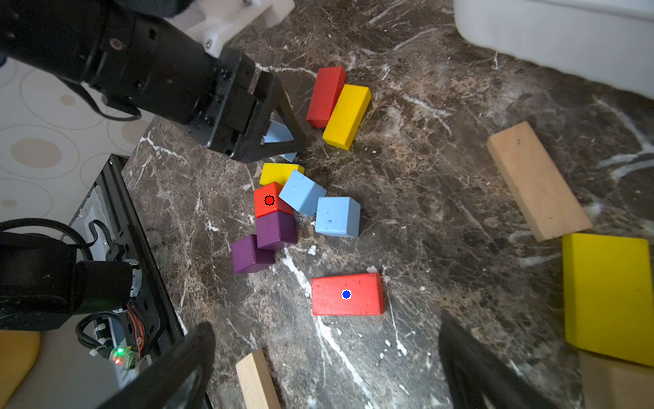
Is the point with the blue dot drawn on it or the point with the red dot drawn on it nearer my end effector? point with the blue dot drawn on it
